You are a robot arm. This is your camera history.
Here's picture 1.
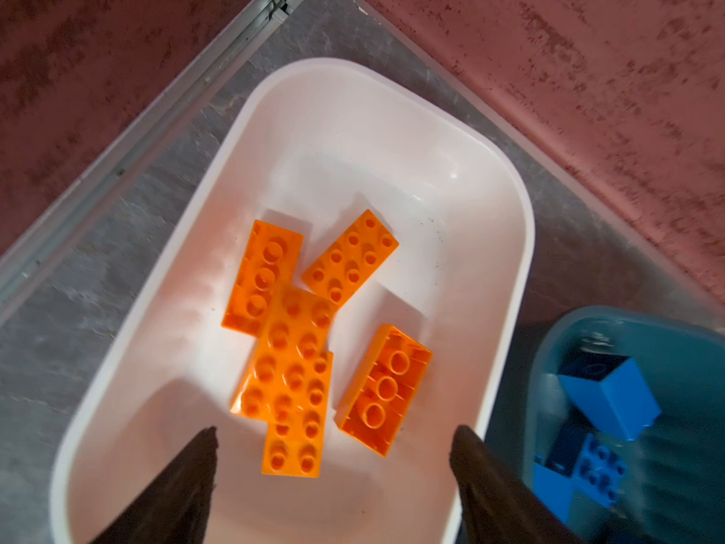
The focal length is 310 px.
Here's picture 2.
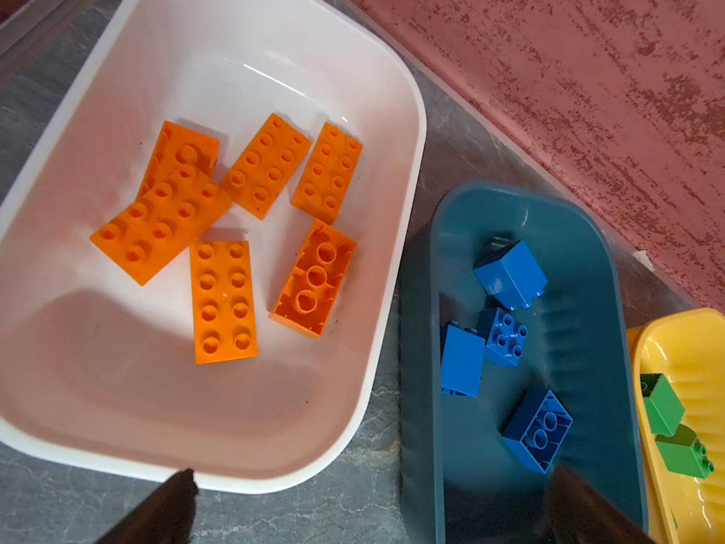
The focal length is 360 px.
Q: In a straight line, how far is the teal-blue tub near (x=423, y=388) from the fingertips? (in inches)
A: Around 4.5 in.
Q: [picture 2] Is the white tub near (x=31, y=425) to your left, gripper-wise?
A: Yep.
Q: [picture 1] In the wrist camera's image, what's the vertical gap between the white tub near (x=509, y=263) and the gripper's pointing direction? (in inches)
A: Up by 0.6 in.
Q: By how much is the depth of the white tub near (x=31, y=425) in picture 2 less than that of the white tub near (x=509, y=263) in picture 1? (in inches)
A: 1.4 in.
